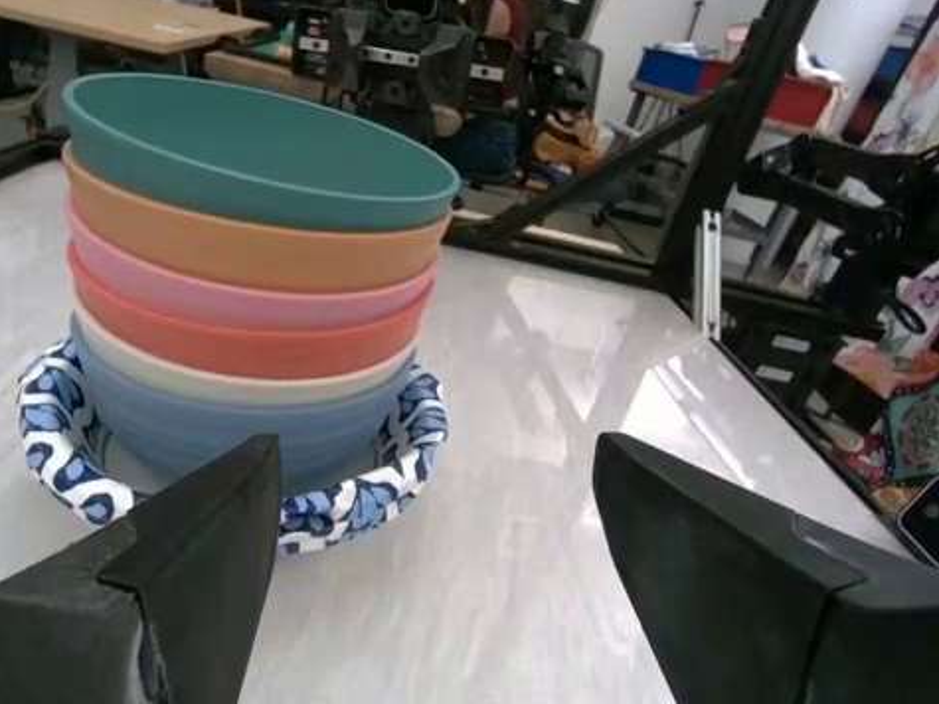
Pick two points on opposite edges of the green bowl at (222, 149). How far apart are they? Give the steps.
True span: about 12.3 cm
Edge pixels: (70, 119), (452, 195)
Span in pixels = sqrt((452 - 70)^2 + (195 - 119)^2) = 389 px
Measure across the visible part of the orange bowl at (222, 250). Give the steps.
True span: about 12.1 cm
Edge pixels: (72, 200), (426, 266)
Span in pixels = sqrt((426 - 72)^2 + (266 - 200)^2) = 360 px
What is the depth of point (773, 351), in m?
0.767
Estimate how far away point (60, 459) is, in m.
0.225
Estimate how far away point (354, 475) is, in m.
0.263
